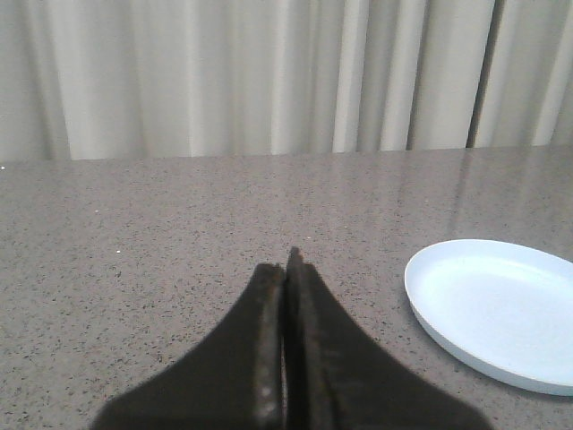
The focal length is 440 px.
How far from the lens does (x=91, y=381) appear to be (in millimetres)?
303

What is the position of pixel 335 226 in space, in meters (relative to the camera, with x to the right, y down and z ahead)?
(0.056, 0.036, 0.512)

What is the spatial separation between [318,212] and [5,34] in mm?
505

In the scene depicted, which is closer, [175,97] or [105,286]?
[105,286]

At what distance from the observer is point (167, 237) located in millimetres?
480

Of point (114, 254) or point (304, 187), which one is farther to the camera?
point (304, 187)

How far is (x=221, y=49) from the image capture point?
0.672 m

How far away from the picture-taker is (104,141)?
27.04 inches

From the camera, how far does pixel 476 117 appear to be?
2.607 feet

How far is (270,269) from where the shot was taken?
0.111 m

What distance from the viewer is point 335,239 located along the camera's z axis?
19.07 inches

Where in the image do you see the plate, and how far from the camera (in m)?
(502, 314), 0.374 m

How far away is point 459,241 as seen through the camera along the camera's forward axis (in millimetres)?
446

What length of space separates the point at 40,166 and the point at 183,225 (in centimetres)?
30.2

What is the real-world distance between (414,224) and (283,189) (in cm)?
18.3

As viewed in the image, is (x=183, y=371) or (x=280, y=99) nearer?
(x=183, y=371)

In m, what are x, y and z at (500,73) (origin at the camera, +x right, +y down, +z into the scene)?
(0.363, -0.207, 0.756)

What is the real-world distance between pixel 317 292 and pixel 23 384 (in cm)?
29.3
